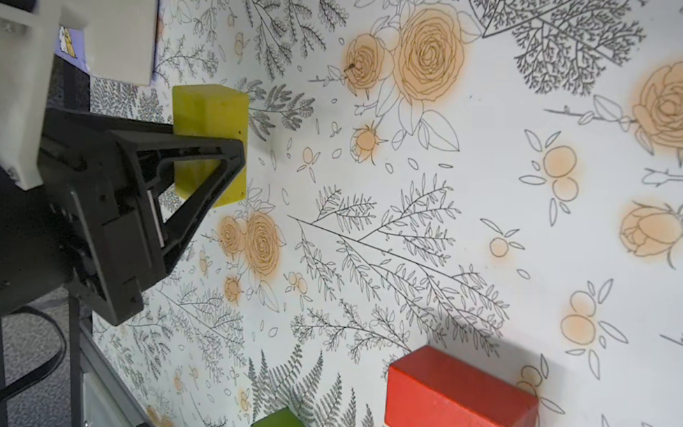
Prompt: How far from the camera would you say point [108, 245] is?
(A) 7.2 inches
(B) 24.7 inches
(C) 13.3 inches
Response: (A) 7.2 inches

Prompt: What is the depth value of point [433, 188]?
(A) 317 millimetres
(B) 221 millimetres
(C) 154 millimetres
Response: (B) 221 millimetres

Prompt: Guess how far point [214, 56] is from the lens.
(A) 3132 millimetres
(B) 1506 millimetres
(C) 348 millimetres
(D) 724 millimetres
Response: (C) 348 millimetres

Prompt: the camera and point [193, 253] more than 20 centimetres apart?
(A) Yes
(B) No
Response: (A) Yes

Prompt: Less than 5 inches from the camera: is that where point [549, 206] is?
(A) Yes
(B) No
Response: (B) No

